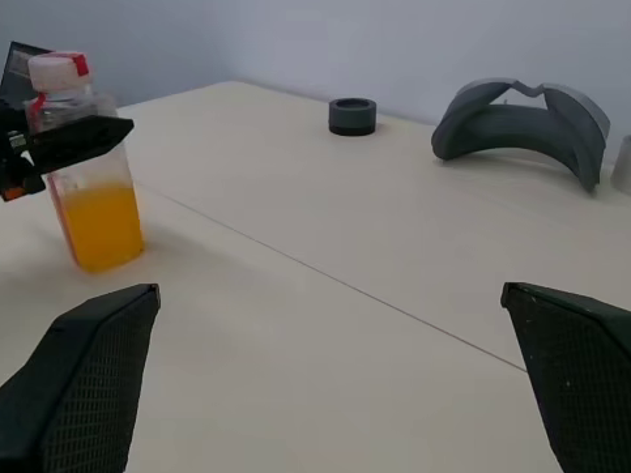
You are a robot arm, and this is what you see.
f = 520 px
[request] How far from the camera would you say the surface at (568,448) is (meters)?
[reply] Approximately 0.082 meters.
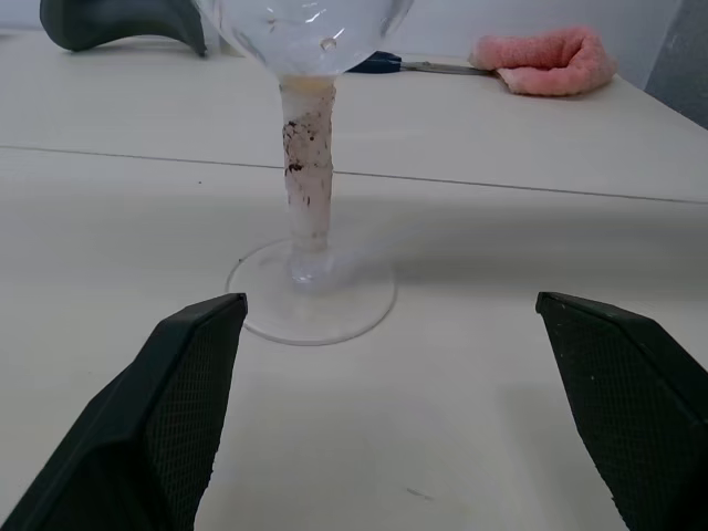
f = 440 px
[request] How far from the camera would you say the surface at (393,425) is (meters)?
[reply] Approximately 0.134 meters.
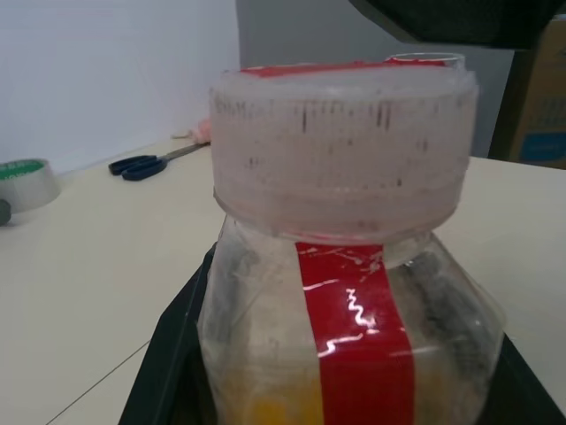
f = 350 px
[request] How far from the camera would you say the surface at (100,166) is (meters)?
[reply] Approximately 0.558 meters.
